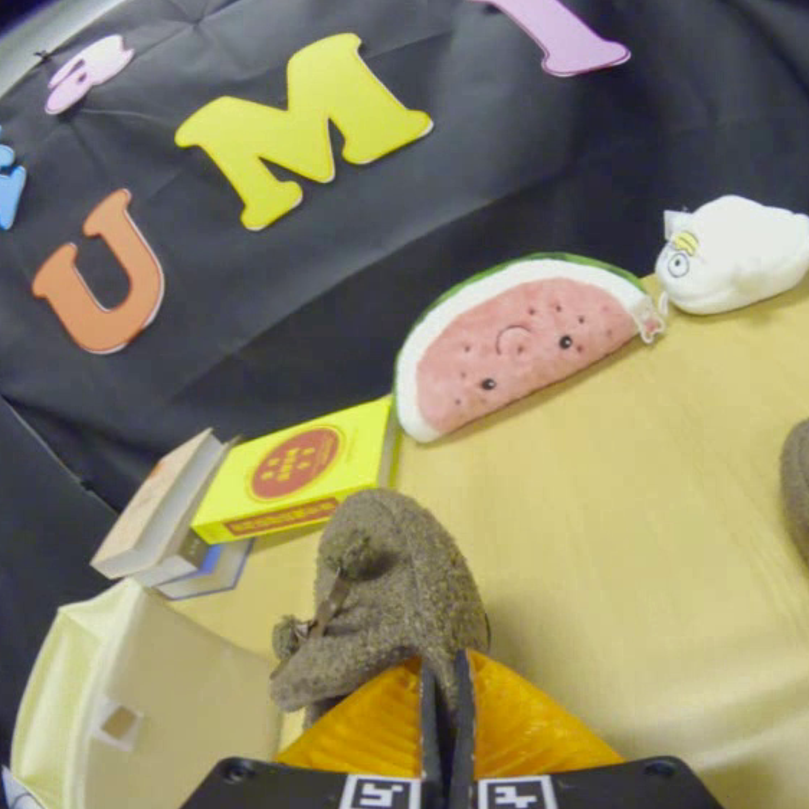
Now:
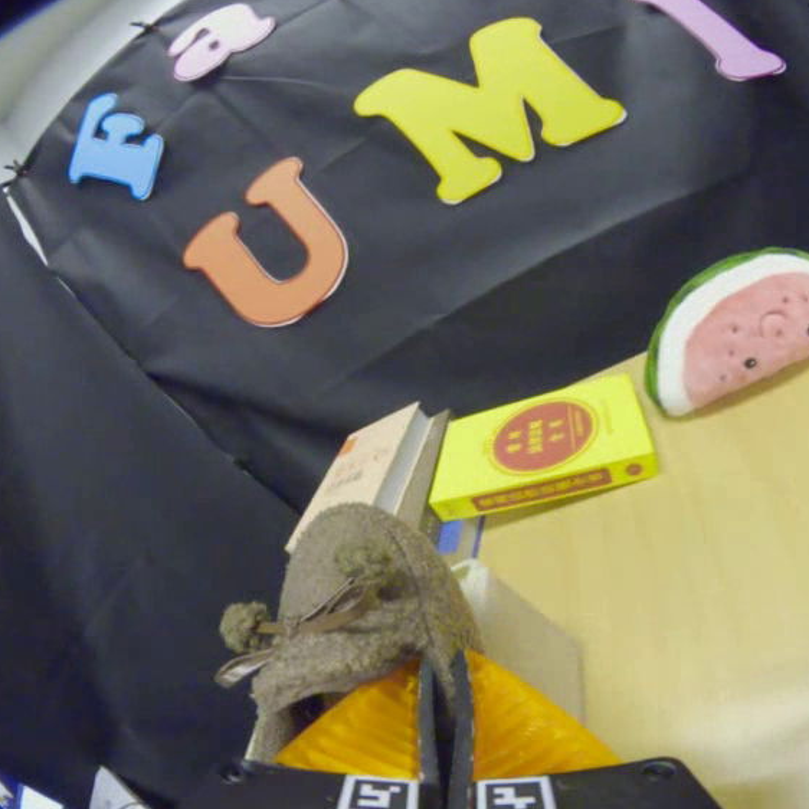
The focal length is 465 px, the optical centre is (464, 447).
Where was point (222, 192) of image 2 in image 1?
[66, 223]
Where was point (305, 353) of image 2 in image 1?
[131, 378]
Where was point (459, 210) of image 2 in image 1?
[264, 235]
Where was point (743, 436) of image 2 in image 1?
[477, 465]
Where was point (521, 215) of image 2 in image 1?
[322, 235]
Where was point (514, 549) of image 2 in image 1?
[260, 573]
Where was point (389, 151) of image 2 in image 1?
[203, 180]
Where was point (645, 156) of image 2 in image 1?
[450, 166]
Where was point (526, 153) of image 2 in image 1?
[326, 174]
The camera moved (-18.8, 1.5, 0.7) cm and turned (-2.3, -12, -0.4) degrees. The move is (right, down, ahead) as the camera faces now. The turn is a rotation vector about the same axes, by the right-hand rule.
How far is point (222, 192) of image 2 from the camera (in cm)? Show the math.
Same point in image 1: (66, 223)
Lens distortion: too large to triangulate
Depth by eye ~ 65.2 cm
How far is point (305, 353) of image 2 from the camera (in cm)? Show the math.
Same point in image 1: (131, 378)
Lens distortion: too large to triangulate
Depth by eye ~ 85.8 cm
